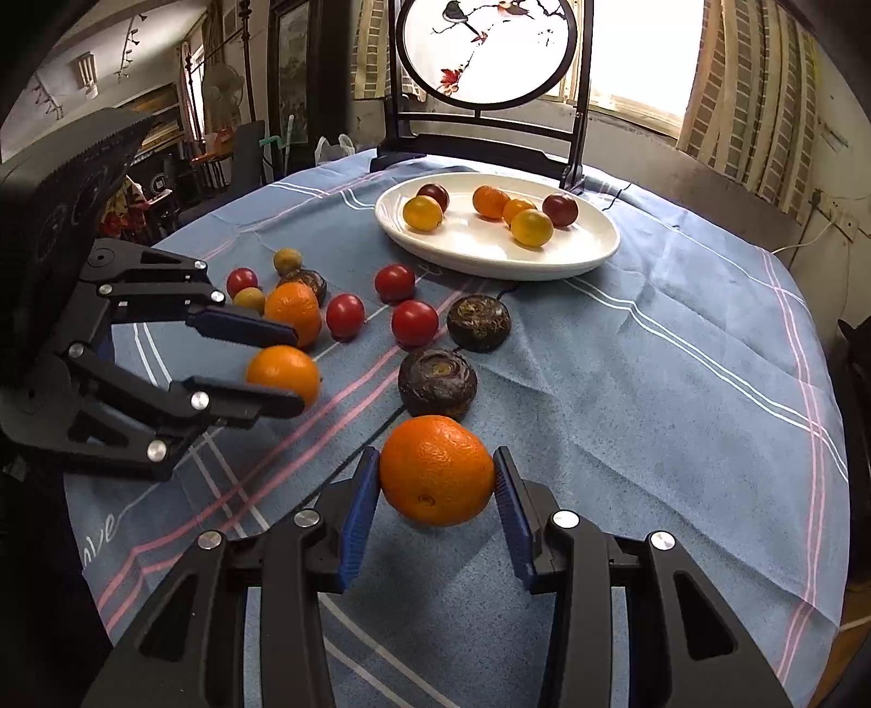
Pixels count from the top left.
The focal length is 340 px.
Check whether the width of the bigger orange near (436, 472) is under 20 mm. No.
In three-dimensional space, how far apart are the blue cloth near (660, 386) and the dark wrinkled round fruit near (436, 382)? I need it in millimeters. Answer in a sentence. The dark wrinkled round fruit near (436, 382) lies at a distance from the blue cloth near (660, 386) of about 157 mm.
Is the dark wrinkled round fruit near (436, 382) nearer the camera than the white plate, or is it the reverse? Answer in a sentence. Measured from the camera, the closer of the dark wrinkled round fruit near (436, 382) and the white plate is the dark wrinkled round fruit.
